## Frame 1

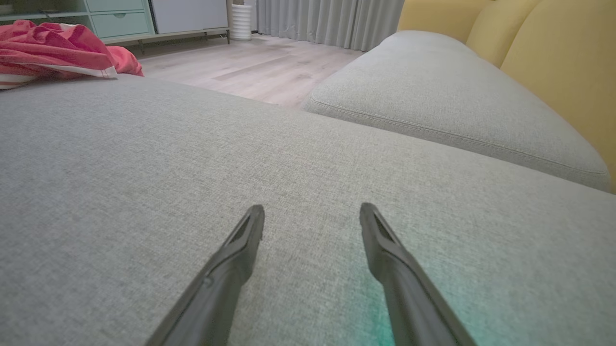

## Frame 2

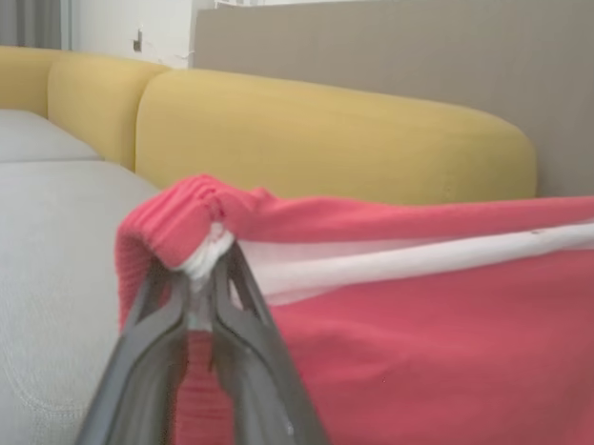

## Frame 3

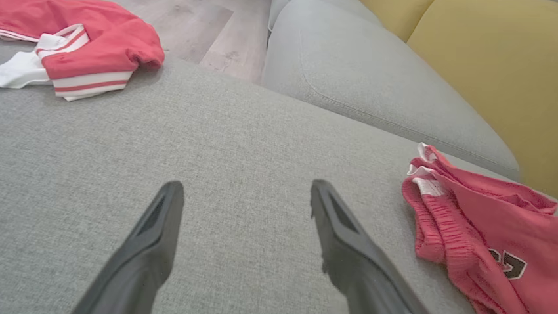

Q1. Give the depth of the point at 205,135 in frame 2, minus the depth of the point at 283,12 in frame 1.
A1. -2.035 m.

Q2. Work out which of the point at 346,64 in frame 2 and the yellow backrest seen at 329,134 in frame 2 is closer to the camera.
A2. The yellow backrest seen at 329,134 in frame 2.

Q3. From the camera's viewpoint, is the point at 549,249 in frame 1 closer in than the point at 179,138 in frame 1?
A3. Yes.

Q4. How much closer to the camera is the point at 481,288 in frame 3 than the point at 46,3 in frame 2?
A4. 2.768 m.

